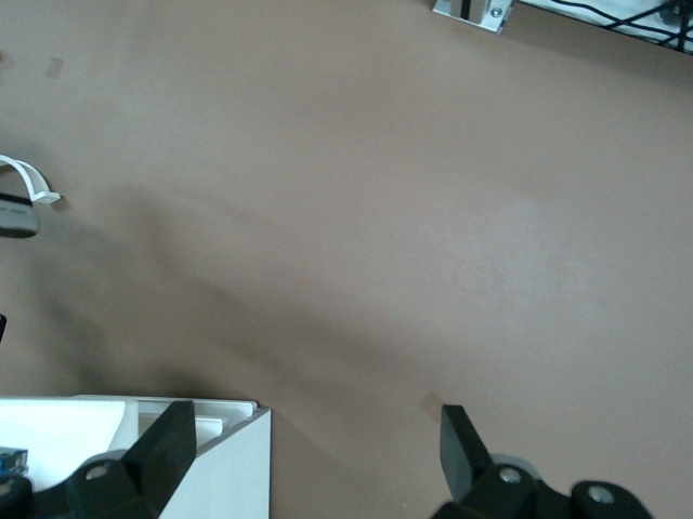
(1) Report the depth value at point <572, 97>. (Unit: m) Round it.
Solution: 0.46
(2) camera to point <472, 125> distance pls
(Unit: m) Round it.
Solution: 0.48
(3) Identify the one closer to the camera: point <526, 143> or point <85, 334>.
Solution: point <526, 143>
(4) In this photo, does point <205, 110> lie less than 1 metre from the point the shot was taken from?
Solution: Yes.
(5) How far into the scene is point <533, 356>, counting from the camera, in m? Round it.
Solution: 0.45
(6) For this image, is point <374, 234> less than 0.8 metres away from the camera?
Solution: Yes.
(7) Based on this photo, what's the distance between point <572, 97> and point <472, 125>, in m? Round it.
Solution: 0.11
